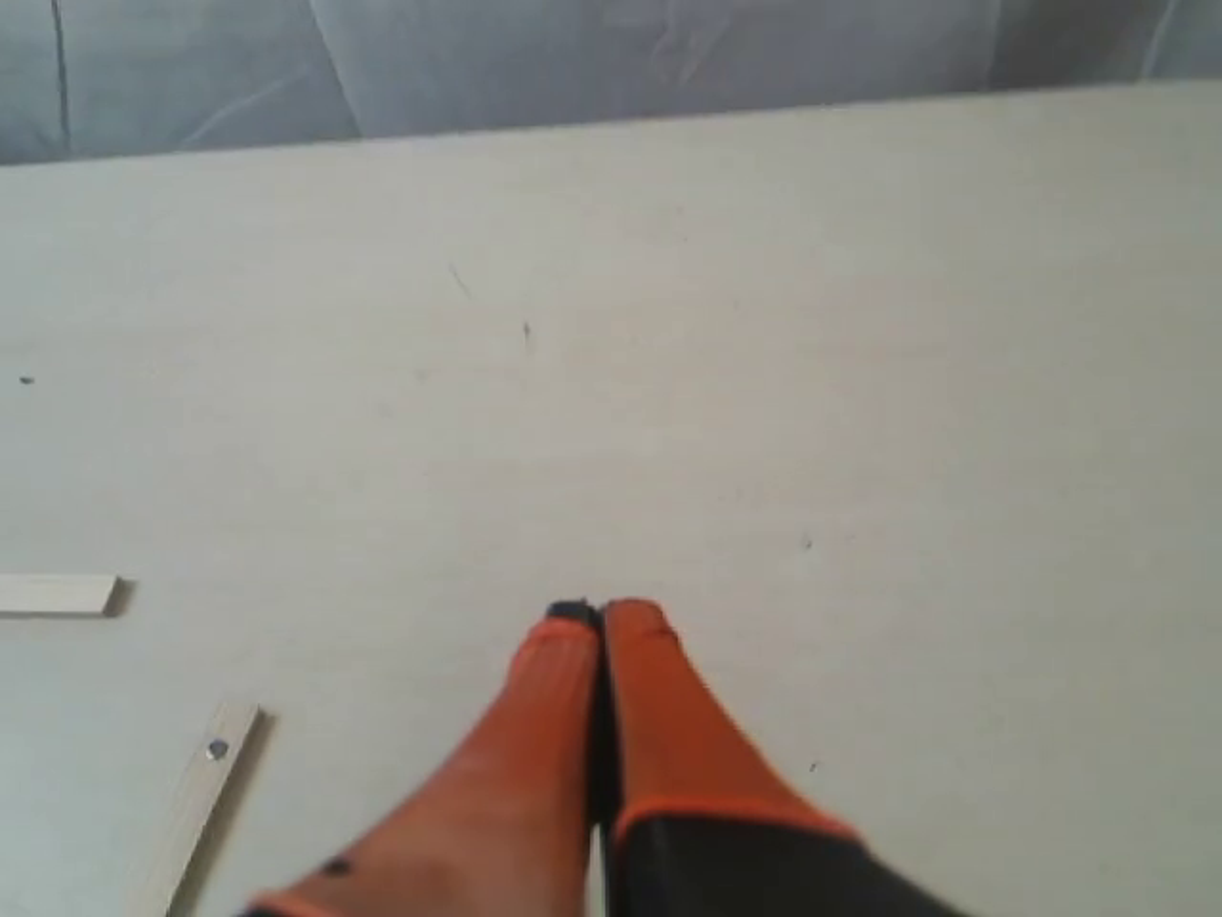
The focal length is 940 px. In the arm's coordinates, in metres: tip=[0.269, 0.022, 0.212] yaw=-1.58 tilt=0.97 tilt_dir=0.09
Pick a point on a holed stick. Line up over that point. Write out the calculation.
Holed stick: at (193, 805)
Going straight down, the gripper lands: below the image
Offset right in the image ≈ -0.178 m
Offset up in the image ≈ 0.038 m
Image right, in the arm's axes = (cos(yaw), sin(yaw)) = (cos(-1.58), sin(-1.58)) = (-0.009, -1.000)
Image up, in the arm's axes = (-sin(yaw), cos(yaw)) = (1.000, -0.009)
Move = offset right · image right + offset up · image up = -0.178 · (-0.009, -1.000) + 0.038 · (1.000, -0.009) = (0.040, 0.178) m
Target = tip + move = (0.269, 0.022) + (0.040, 0.178) = (0.309, 0.200) m
Distance to move = √(0.040² + 0.178²) = 0.182 m
Lined up to begin with (within 0.02 m)? 0.182 ≥ 0.02, so no
